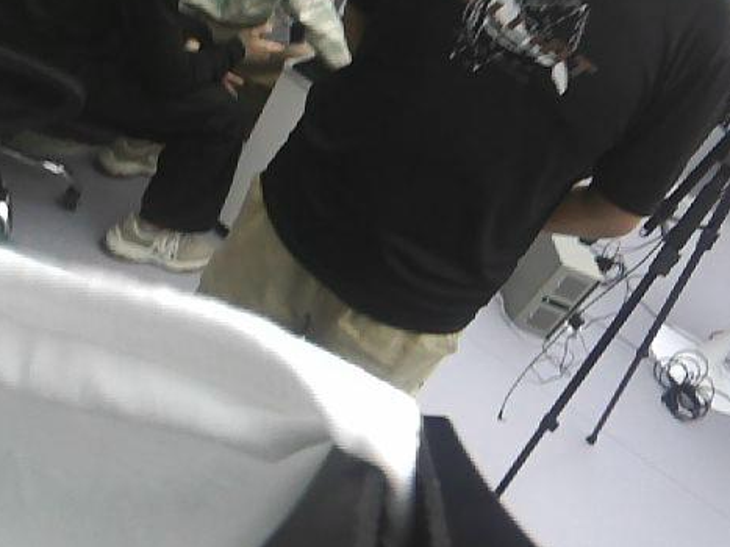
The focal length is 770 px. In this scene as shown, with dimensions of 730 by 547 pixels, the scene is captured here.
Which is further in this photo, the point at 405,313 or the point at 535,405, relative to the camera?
the point at 535,405

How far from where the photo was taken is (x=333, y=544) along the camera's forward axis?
3.21 inches

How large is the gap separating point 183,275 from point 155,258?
0.082 metres

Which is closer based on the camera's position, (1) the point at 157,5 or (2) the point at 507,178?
(2) the point at 507,178

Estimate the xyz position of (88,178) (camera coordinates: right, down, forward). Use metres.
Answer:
(-0.747, -0.256, 2.124)

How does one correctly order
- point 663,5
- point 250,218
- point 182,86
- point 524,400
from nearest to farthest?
point 663,5, point 250,218, point 182,86, point 524,400

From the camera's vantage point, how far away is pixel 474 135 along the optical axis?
86.8 cm

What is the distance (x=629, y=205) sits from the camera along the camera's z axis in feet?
2.987

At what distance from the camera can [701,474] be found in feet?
7.963

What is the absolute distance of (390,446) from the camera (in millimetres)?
105

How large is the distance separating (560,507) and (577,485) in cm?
12.2

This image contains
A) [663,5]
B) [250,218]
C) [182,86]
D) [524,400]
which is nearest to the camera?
[663,5]

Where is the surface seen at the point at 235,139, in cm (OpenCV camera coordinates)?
(-29.7, -30.7, 177.9)

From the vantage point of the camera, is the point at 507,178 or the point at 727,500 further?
the point at 727,500

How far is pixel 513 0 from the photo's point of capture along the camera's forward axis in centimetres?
80.8

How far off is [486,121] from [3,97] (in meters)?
1.100

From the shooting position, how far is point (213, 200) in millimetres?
1879

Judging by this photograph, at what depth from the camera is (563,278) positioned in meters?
2.444

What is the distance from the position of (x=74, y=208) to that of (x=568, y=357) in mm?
1574

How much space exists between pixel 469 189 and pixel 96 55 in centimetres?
102.4

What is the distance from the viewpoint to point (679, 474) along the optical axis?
2.373 metres

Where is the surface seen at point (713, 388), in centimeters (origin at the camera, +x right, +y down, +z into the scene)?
(125.8, 41.5, 277.2)

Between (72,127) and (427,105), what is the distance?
1059mm
